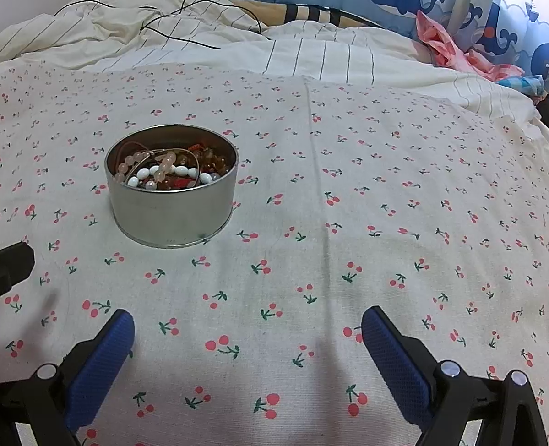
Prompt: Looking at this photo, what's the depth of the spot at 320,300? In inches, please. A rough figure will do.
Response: 6

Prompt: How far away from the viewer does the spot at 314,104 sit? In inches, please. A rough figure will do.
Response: 14

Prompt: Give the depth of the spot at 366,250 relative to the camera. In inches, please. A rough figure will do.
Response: 7

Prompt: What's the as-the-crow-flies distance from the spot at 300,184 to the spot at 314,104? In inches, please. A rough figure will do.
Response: 7

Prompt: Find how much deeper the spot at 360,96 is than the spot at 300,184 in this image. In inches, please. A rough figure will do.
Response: 7

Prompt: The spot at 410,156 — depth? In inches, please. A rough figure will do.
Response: 12

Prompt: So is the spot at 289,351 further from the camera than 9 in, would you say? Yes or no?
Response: no

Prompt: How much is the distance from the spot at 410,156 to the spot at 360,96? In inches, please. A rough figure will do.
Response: 6

